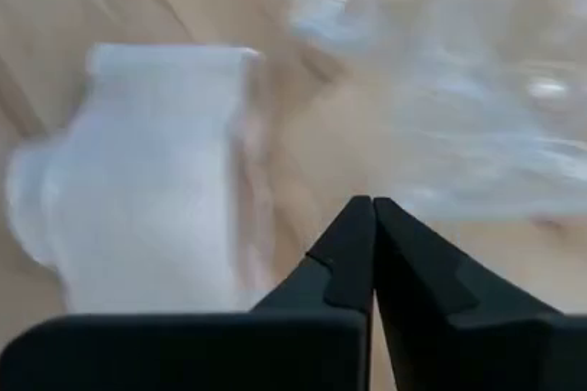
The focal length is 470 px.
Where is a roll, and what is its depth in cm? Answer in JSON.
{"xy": [149, 207], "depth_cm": 18.4}
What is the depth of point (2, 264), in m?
0.231
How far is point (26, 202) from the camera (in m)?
0.186
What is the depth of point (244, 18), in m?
0.205
